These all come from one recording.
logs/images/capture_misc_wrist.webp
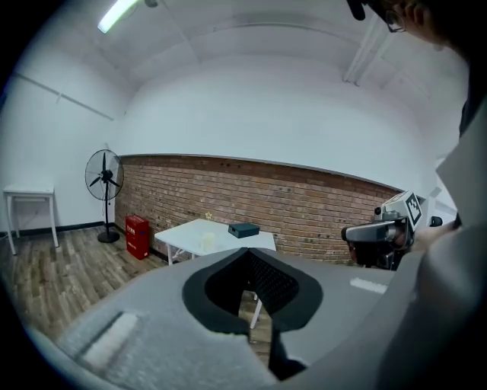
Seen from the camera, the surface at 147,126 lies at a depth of 122.9 centimeters.
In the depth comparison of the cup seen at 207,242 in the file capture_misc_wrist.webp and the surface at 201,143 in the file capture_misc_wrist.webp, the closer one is the cup seen at 207,242 in the file capture_misc_wrist.webp.
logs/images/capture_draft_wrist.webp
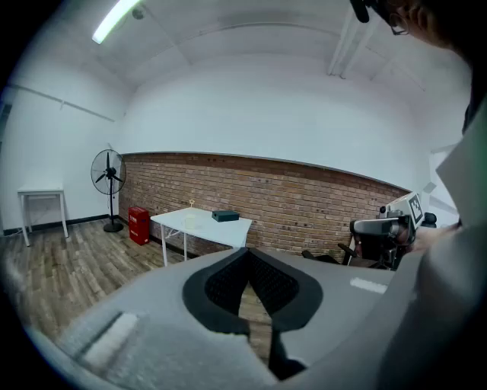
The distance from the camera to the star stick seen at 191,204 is 138.1 centimeters.
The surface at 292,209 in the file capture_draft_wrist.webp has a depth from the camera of 117.2 centimeters.
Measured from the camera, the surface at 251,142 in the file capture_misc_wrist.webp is 99.9 centimeters away.
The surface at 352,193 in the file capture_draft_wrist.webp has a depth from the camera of 104.0 centimeters.
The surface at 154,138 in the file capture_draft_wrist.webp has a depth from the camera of 131.9 centimeters.
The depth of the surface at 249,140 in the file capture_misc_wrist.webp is 100.2 centimeters.
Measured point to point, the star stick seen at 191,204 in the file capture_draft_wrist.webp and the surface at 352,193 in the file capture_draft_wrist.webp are 194.7 centimeters apart.
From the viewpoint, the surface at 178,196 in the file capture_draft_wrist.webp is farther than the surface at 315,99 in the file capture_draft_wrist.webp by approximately 49.5 centimeters.
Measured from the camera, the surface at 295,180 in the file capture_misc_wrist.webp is 106.3 centimeters away.
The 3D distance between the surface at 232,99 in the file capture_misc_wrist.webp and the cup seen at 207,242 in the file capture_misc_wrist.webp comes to 136.5 centimeters.
